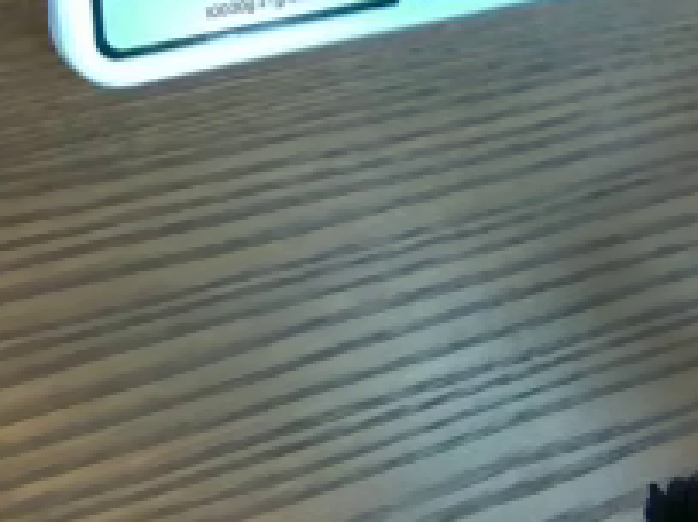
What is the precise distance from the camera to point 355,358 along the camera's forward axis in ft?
0.929

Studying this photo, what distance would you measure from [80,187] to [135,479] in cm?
7.4

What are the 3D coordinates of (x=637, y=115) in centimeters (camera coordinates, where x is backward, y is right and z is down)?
(-30.2, 7.3, -3.9)

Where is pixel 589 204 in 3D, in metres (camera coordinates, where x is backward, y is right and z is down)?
(-0.304, 0.061, -0.016)

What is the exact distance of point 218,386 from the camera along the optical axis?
0.871 feet

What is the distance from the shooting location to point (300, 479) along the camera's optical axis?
28.7cm

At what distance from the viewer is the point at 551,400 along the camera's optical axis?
1.056ft

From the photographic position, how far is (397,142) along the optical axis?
267mm

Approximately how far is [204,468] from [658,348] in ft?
0.453

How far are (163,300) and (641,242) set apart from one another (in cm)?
13.8

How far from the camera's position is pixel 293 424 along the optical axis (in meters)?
0.280

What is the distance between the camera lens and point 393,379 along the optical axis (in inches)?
11.47

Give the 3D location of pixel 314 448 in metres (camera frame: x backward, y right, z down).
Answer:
(-0.287, -0.010, 0.046)

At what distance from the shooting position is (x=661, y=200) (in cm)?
31.7

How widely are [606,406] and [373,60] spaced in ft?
0.433

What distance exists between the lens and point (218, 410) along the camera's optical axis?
26.8 centimetres
